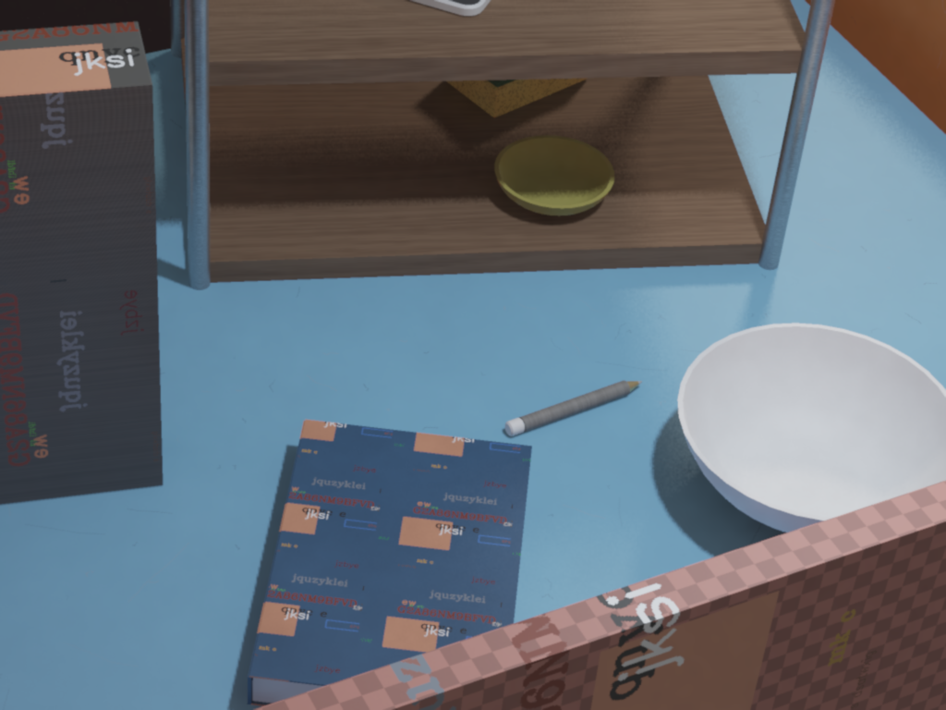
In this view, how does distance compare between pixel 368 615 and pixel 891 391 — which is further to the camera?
pixel 891 391

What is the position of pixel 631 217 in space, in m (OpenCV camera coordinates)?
(0.106, -0.092, 1.492)

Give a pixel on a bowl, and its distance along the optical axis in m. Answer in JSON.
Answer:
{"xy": [553, 175], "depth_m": 1.514}

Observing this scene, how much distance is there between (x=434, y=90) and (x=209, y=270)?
25.3 cm

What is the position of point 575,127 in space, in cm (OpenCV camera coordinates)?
(7.2, -16.0, 156.5)

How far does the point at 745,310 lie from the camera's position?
145.6 cm

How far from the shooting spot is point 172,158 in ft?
5.027

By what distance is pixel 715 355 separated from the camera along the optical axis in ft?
4.411

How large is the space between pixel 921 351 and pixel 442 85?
397 millimetres

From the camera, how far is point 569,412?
1.362 metres

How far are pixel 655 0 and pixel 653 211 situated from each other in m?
0.156

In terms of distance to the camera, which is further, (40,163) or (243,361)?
(243,361)

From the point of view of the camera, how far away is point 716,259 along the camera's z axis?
4.872 ft

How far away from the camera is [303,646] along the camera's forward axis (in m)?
1.183

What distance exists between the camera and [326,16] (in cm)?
136.9

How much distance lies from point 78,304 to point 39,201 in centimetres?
7.3

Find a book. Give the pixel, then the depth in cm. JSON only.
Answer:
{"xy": [387, 553], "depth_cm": 123.8}

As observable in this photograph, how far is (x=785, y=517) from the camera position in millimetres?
1248

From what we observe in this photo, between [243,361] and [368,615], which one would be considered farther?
[243,361]
